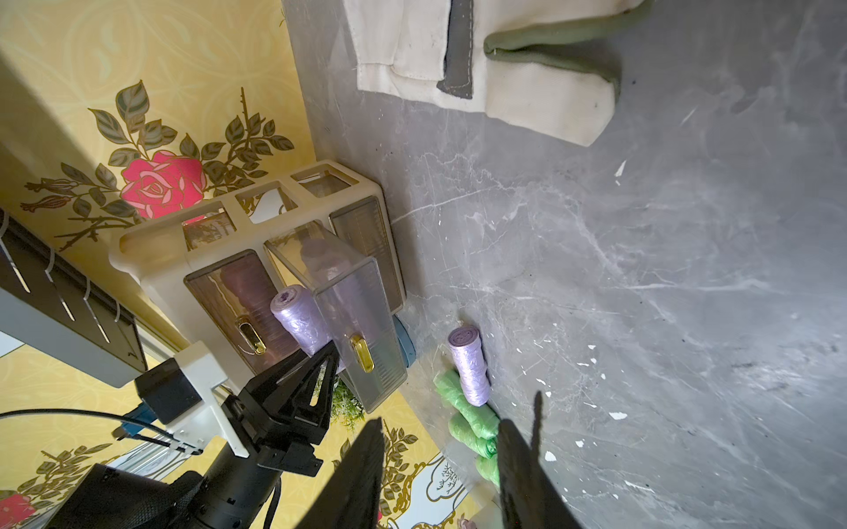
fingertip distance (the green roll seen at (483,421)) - 360 mm
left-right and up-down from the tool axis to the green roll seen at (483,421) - right 68 mm / down 278 mm
